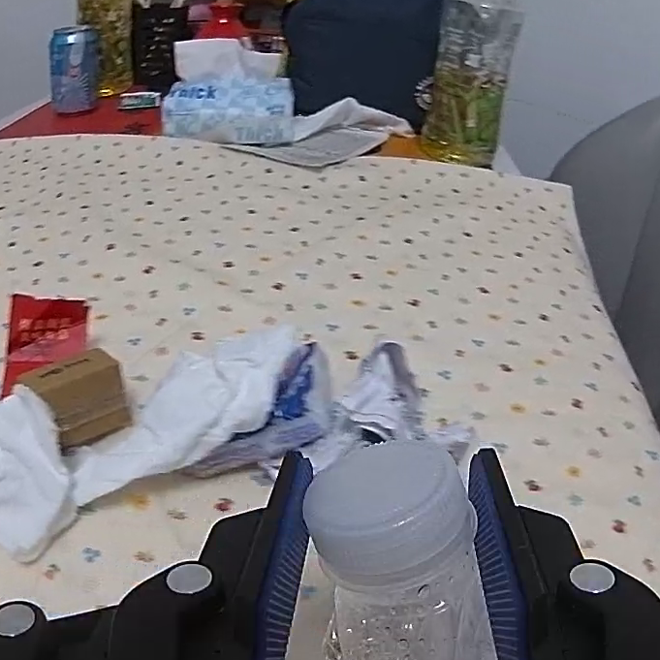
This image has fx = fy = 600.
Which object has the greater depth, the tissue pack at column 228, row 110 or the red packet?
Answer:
tissue pack
